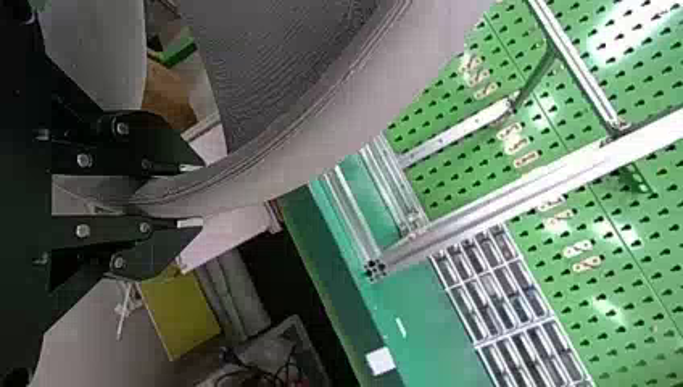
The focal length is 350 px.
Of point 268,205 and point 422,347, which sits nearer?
point 422,347

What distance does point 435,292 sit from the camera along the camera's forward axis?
79.0 centimetres

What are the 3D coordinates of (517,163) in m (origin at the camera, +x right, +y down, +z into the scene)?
(0.533, -0.101, 1.057)

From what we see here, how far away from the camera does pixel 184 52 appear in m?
1.320

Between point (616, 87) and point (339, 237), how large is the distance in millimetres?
1098

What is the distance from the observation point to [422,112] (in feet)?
3.749

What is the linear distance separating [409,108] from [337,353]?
89.3 cm

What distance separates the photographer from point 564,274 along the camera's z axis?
3.327ft

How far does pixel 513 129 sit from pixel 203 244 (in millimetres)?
970

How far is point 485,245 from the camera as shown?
3.066 ft

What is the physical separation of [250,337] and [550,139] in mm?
1149

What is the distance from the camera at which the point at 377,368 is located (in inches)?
11.58

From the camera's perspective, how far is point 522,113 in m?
1.057

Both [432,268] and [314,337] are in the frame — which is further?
[314,337]

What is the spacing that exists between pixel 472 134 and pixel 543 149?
0.209 meters

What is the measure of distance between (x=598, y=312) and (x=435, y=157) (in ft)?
2.120

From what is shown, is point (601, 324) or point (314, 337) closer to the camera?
point (601, 324)

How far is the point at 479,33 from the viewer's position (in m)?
1.104

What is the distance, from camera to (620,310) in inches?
38.29

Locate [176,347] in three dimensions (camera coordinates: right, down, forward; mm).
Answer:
(-491, 444, 1016)

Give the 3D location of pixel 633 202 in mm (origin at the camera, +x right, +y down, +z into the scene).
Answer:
(822, 16, 972)

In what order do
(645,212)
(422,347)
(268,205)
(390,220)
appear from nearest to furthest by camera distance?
(422,347), (390,220), (268,205), (645,212)

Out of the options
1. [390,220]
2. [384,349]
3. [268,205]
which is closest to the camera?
[384,349]
